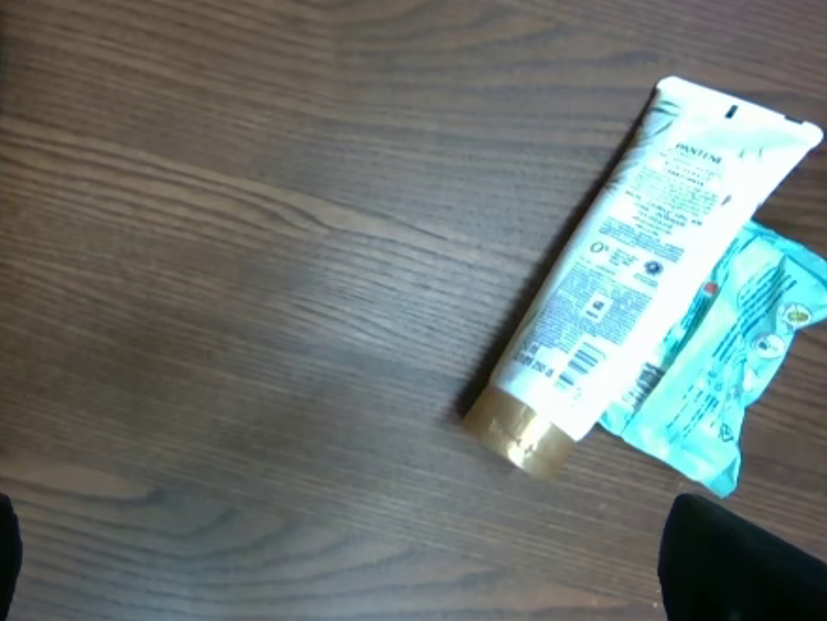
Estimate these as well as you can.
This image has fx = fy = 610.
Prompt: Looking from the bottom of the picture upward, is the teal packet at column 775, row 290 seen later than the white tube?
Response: no

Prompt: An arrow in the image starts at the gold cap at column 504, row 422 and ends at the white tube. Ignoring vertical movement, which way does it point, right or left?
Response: right

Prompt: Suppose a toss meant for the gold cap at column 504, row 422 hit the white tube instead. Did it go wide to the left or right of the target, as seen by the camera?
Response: right

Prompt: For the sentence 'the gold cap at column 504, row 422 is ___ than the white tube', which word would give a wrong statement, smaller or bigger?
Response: bigger

